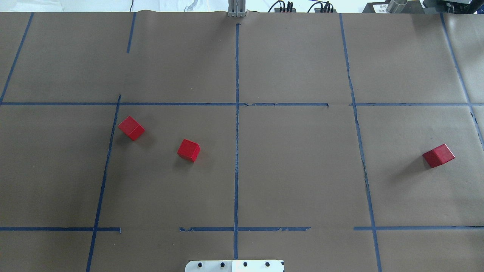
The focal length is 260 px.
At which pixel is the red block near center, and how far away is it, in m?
(188, 150), 0.788 m
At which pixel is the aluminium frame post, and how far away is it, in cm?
(236, 8), 98.9 cm
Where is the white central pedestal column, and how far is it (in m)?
(202, 265), 0.711 m
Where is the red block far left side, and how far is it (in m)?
(134, 130), 0.807 m
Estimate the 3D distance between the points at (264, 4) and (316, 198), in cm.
89.0
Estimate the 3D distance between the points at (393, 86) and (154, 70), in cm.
84.8
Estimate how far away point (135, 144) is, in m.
0.848
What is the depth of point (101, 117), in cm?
88.4
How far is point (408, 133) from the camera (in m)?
0.864
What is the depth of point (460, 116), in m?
0.893
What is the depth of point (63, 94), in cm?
90.2
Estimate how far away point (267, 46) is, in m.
0.986
